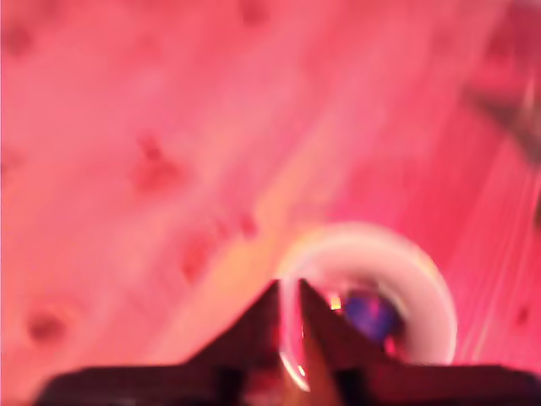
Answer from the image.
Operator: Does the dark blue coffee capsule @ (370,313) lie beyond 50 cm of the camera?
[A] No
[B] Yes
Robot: A
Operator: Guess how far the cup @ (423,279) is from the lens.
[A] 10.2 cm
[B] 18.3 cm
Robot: B
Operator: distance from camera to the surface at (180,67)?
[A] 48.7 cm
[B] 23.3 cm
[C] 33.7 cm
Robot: C
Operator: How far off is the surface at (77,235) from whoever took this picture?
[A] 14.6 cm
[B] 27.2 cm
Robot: B
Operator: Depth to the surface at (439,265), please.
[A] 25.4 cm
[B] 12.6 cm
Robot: A
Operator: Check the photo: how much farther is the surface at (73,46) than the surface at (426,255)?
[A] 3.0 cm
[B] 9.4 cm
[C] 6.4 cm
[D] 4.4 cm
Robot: B
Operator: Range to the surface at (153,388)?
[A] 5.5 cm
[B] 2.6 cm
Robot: A
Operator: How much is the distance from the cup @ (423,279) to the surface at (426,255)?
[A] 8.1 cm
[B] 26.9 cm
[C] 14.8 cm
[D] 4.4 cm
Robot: A
